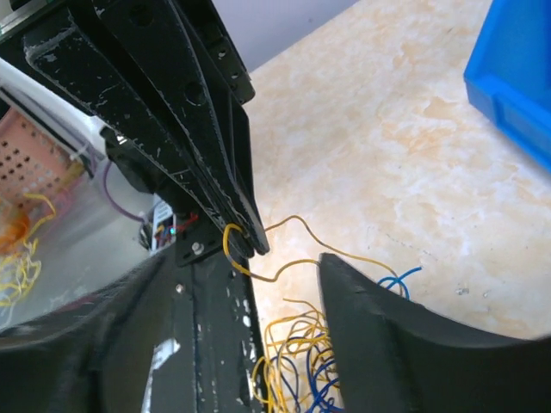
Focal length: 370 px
**Question:** Depth to pixel 374,293, please.
Options: 6.3 centimeters | 10.0 centimeters
**Answer:** 10.0 centimeters

**Question:** Compared with pixel 72,50, is pixel 483,140 closer to the camera?
Options: No | Yes
**Answer:** No

**Question:** Depth check: is pixel 30,217 in front of pixel 342,83 from the camera's point of view?
Options: Yes | No
**Answer:** No

**Question:** Are the camera and pixel 411,122 separated by more than 90 centimeters?
Options: Yes | No
**Answer:** No

**Question:** Distance of pixel 478,97 from the lens?
Options: 31.7 centimeters | 68.7 centimeters
**Answer:** 31.7 centimeters

**Question:** How far do you reckon pixel 483,140 is from pixel 478,97?
Options: 4.3 centimeters | 32.6 centimeters | 16.6 centimeters | 8.5 centimeters
**Answer:** 4.3 centimeters

